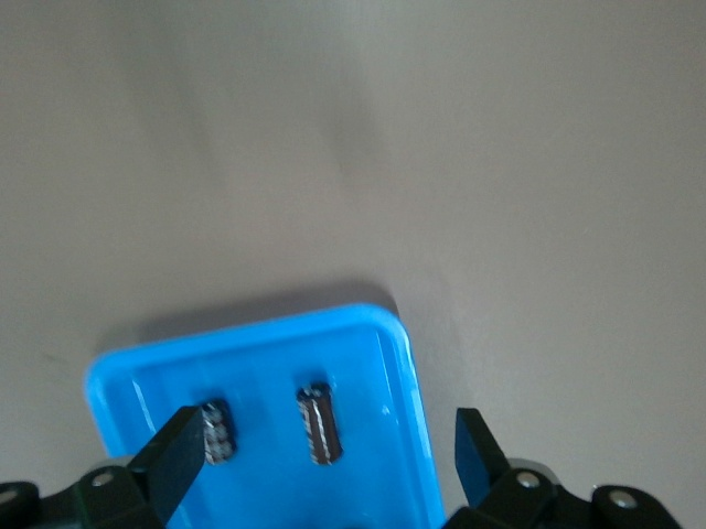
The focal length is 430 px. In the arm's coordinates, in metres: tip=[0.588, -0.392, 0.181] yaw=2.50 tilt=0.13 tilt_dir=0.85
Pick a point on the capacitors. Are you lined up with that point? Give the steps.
Capacitors: pixel (218, 429)
Spot straight below the gripper: (344, 307)
Offset right in the image ≈ -0.106 m
Offset up in the image ≈ -0.105 m
Image right, in the arm's axes = (cos(yaw), sin(yaw)) = (cos(2.50), sin(2.50)) = (-0.801, 0.598)
Image up, in the arm's axes = (-sin(yaw), cos(yaw)) = (-0.598, -0.801)
Move = offset right × image right + offset up × image up = -0.106 × (-0.801, 0.598) + (-0.105) × (-0.598, -0.801) = (0.148, 0.021) m
Target = tip + move = (0.588, -0.392) + (0.148, 0.021) = (0.736, -0.371) m
Length of the move = √(0.148² + 0.021²) = 0.149 m
Lined up (within 0.02 m)? 0.149 ≥ 0.02, so no
